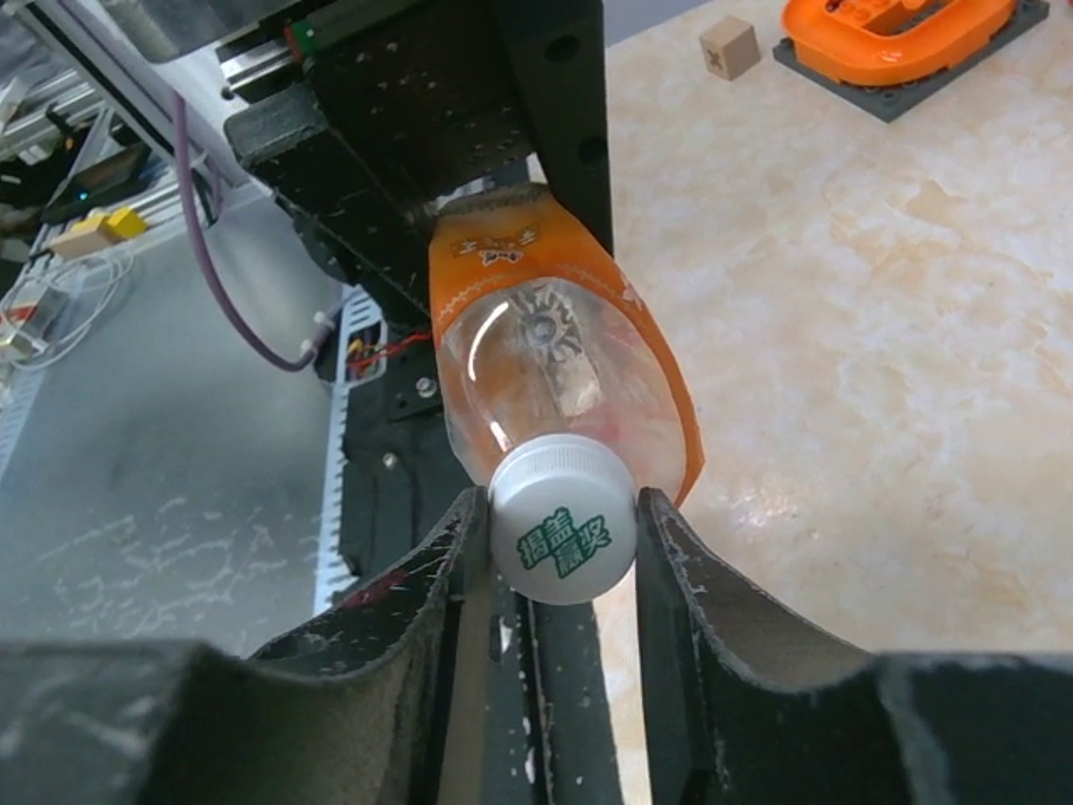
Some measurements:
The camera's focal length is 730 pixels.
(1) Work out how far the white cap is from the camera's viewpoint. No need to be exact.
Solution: 13 centimeters.
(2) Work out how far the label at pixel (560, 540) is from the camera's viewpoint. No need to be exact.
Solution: 14 centimeters.
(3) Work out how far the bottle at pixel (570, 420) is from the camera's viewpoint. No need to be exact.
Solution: 16 centimeters.
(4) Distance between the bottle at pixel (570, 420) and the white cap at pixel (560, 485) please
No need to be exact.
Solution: 3 centimeters.
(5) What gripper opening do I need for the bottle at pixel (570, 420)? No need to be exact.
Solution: 6 centimeters.
